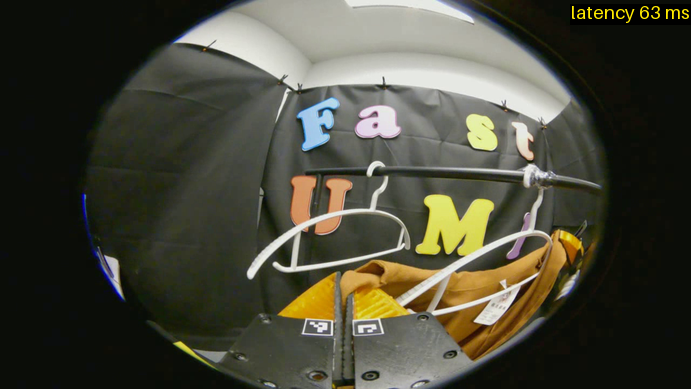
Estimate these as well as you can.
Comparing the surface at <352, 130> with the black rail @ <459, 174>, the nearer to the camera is the black rail @ <459, 174>.
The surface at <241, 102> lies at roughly 60 centimetres from the camera.
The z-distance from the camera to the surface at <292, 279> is 79 centimetres.
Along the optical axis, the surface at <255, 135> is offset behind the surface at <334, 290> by 62 centimetres.
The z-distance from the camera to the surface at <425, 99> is 69 centimetres.
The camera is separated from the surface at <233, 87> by 53 centimetres.
